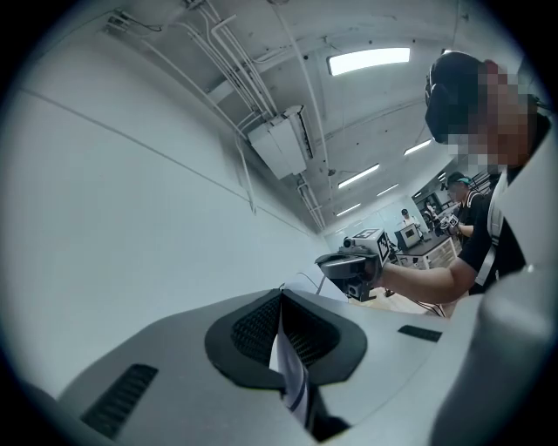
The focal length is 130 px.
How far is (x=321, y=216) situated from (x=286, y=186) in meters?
2.049

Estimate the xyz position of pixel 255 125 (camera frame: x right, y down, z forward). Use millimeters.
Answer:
(-362, -1377, 1563)

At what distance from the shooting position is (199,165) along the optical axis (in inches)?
27.28

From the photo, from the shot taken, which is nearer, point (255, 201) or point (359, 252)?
point (359, 252)

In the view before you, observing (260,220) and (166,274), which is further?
(260,220)

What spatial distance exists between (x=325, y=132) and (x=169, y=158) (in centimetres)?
296.2

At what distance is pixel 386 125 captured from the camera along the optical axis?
2489 millimetres

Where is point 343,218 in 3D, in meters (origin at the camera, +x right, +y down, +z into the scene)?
(3.270, -0.320, 6.715)

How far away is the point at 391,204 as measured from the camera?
579.5cm

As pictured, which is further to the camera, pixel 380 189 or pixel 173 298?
pixel 380 189

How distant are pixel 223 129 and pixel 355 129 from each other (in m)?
2.953

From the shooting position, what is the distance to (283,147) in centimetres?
170.0

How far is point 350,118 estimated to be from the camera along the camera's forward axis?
216.8 cm

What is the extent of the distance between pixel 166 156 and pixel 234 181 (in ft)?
1.906

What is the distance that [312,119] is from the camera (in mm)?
2045

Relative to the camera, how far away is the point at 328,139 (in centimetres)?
265.8

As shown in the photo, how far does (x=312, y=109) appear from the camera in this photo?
1.820 meters

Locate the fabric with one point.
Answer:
(292, 382)
